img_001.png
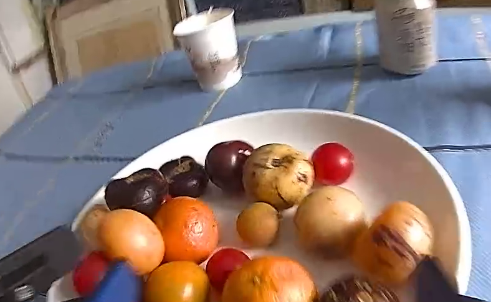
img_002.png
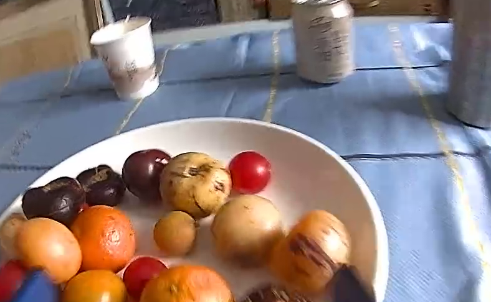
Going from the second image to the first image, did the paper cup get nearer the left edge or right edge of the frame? Right edge
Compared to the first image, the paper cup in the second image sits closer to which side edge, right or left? Left
